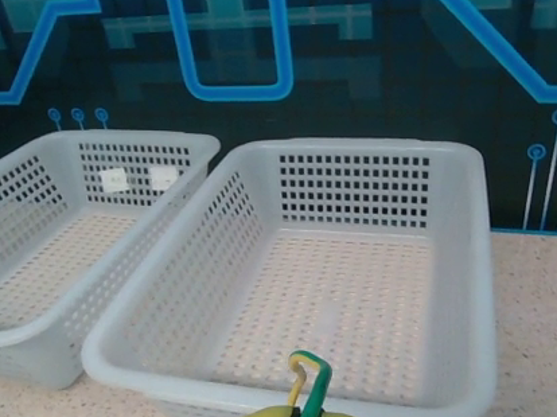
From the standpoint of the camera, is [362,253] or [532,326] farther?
[362,253]

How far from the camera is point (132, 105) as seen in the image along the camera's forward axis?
2.189ft

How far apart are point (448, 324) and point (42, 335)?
30.1 centimetres

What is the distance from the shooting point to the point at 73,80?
2.212ft

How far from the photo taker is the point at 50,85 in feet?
2.26

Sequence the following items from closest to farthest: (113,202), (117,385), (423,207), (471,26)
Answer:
(117,385), (471,26), (423,207), (113,202)

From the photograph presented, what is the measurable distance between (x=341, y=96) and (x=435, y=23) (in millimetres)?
120

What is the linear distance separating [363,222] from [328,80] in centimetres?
16.0

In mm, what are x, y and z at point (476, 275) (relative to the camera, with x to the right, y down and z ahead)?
(138, 46, 358)

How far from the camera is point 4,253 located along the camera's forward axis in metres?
0.62

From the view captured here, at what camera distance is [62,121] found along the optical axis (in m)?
0.71

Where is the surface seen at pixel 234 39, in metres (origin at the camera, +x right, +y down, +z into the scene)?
(-0.047, -0.181, 0.583)

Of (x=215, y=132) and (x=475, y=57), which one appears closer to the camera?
(x=475, y=57)

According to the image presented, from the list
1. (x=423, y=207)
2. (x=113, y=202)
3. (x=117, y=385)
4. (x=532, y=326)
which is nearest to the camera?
(x=117, y=385)

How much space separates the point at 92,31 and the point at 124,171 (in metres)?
0.17

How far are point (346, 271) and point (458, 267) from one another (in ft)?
0.46

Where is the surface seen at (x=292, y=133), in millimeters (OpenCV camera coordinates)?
(17, -86, 618)

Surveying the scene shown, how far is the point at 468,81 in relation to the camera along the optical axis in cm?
52.8

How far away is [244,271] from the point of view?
546 millimetres

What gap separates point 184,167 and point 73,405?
306 mm

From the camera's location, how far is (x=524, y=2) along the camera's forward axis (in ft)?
1.57

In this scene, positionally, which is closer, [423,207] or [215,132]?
[423,207]

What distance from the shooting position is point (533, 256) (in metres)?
0.53
